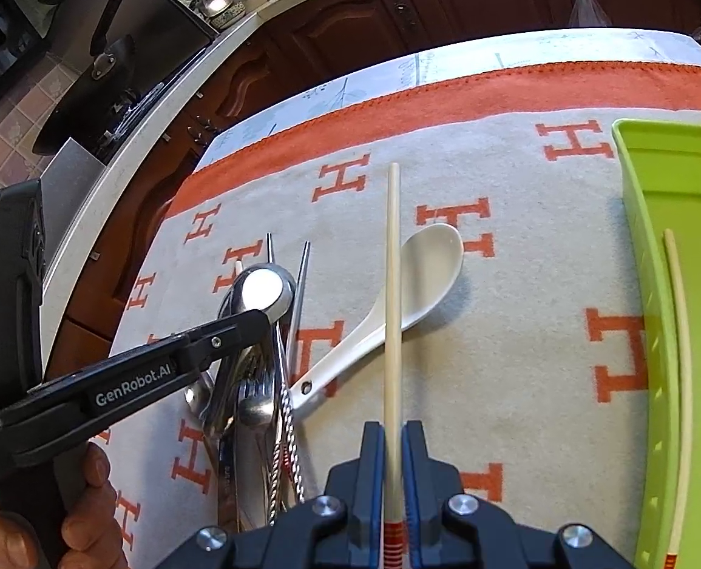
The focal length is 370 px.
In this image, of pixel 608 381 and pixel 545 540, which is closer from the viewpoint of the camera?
pixel 545 540

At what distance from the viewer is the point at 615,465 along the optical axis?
4.18 inches

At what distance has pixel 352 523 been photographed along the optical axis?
6.8 centimetres

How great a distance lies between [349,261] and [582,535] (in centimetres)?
19.8

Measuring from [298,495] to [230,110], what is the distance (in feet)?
2.432

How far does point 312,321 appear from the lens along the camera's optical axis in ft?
0.730

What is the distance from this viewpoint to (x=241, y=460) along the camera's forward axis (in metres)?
0.189

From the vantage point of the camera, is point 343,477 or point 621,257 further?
point 621,257

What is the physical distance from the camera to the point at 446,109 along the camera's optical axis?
0.901 ft

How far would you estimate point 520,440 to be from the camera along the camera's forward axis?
0.435ft

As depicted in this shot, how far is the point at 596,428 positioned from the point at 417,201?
0.170 meters

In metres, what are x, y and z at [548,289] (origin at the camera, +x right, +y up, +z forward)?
(0.095, 0.000, 0.160)

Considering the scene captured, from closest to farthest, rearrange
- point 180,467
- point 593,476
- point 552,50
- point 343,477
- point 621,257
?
point 343,477, point 593,476, point 621,257, point 180,467, point 552,50

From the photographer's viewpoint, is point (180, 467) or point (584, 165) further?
point (180, 467)

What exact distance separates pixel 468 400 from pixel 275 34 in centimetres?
97.9

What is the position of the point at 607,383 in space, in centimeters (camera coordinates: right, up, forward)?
(10.8, -3.9, 12.5)

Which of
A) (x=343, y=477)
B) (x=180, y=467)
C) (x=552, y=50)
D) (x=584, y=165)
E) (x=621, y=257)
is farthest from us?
(x=552, y=50)

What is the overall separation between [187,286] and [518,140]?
29.8cm

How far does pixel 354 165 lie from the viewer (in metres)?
0.286

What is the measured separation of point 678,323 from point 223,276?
12.21 inches

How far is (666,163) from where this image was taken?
13.4 cm

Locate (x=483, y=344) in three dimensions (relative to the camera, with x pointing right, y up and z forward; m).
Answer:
(0.062, -0.027, 0.164)

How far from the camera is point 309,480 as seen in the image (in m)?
0.169
